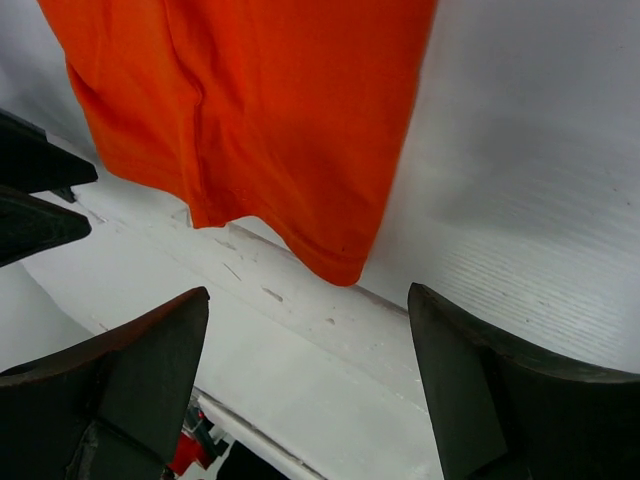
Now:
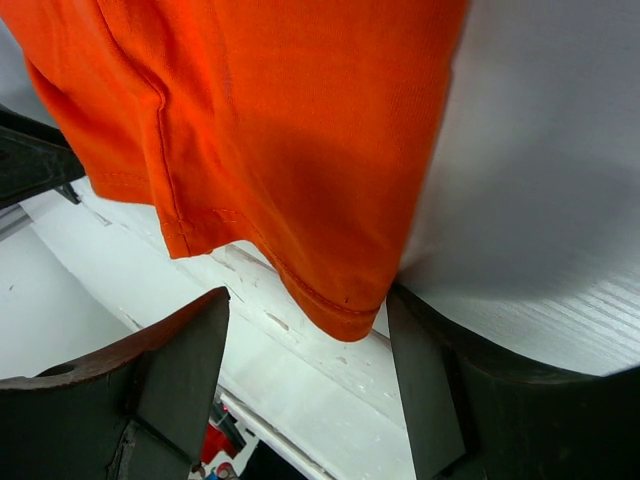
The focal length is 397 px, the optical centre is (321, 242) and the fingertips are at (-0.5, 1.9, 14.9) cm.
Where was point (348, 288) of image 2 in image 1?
[345, 239]
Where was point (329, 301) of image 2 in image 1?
[329, 252]
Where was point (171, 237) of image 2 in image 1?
[196, 210]
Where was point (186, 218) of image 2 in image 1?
[209, 194]
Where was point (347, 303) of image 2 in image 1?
[343, 252]
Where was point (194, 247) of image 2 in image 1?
[213, 219]
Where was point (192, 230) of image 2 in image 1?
[213, 204]
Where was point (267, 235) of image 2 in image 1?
[277, 205]
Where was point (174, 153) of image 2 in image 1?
[204, 141]
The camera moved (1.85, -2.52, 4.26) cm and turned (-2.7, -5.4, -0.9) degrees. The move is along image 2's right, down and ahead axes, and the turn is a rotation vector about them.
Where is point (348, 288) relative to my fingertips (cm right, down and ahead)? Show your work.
In image 1: (345, 239)
Lens distortion: small
Without the rotation = (345, 239) rotated by (2.7, 5.4, 0.9) degrees = (383, 221)
Shift in y = 221 - 288 = -67 px
Pixels from centre = 221 - 242 = -21 px
Depth = (focal length * move down - pixels from centre * move ahead) / shift = (397 * (-2.52) - (-21) * 4.26) / (-67) = (-1000.44 - (-89.46)) / (-67) = -910.98 / (-67) = 13.6 cm
Right of the camera = (x - centre x) * depth / focal length = (348 - 321) * 13.6 / 397 = 0.9 cm
Down from the camera = (y - centre y) * depth / focal length = (288 - 242) * 13.6 / 397 = 1.6 cm
Offset = (right, down, depth) - fingertips = (0.9, 1.6, 13.6) - (-0.5, 1.9, 14.9) = (1.4, -0.3, -1.3) cm
If I closed now, would that point be between the fingertips? maybe
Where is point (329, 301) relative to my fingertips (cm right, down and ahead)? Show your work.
In image 1: (329, 252)
Lens distortion: small
Without the rotation = (329, 252) rotated by (2.7, 5.4, 0.9) degrees = (367, 234)
Shift in y = 234 - 301 = -67 px
Pixels from centre = 234 - 242 = -8 px
Depth = (focal length * move down - pixels from centre * move ahead) / shift = (397 * (-2.52) - (-8) * 4.26) / (-67) = (-1000.44 - (-34.08)) / (-67) = -966.36 / (-67) = 14.4 cm
Right of the camera = (x - centre x) * depth / focal length = (329 - 321) * 14.4 / 397 = 0.3 cm
Down from the camera = (y - centre y) * depth / focal length = (301 - 242) * 14.4 / 397 = 2.1 cm
Offset = (right, down, depth) - fingertips = (0.3, 2.1, 14.4) - (-0.5, 1.9, 14.9) = (0.8, 0.2, -0.5) cm
If I closed now, would that point be between the fingertips? yes
